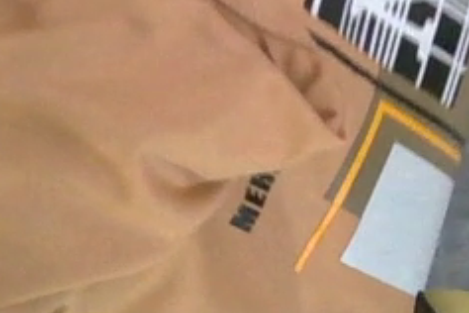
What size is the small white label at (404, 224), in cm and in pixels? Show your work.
Physical span ≈ 4.4 cm
Opposite edges: (379, 280), (432, 163)
Apparent span = √((432 - 379)² + (280 - 163)²) = 128 px
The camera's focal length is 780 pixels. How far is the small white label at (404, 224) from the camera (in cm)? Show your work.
Depth = focal length · physical span / apparent span = 780 · 4.4 / 128 = 26.8 cm
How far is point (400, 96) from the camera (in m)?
0.259
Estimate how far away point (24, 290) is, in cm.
18.7
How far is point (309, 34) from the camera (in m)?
0.235
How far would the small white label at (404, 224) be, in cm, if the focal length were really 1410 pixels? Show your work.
Depth = focal length · physical span / apparent span = 1410 · 4.4 / 128 = 48.5 cm
